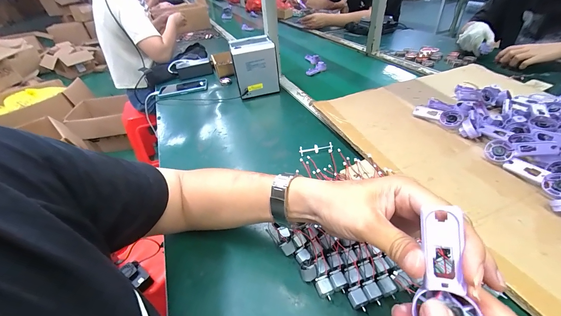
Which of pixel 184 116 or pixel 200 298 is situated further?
pixel 184 116

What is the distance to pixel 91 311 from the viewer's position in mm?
189

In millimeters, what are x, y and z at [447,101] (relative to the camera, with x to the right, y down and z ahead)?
(403, -135, 593)

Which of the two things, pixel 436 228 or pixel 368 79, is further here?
pixel 368 79

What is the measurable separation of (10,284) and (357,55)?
3.837 ft

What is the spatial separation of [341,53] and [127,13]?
3.107 feet

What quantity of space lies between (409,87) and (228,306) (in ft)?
2.215

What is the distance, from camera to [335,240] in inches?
13.57

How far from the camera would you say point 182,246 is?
1.257ft

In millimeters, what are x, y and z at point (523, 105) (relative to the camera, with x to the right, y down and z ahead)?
(532, -114, 538)

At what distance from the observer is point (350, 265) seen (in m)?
0.323

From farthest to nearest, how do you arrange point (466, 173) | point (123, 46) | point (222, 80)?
1. point (123, 46)
2. point (222, 80)
3. point (466, 173)

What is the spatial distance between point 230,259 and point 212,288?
43 mm

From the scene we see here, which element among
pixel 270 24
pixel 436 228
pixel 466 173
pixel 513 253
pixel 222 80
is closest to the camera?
pixel 436 228

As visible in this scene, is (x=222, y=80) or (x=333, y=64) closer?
(x=222, y=80)

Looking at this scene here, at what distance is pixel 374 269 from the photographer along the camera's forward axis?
12.51 inches

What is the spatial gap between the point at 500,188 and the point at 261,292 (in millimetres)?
412

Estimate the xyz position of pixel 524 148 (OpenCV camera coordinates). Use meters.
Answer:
(0.424, -0.017, 0.428)

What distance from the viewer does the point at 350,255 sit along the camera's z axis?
33.2 centimetres

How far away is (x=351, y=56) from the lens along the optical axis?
107.8cm

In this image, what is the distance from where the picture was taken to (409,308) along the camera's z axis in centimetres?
18.0

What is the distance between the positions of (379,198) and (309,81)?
2.569ft

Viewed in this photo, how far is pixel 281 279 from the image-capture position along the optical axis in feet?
1.100
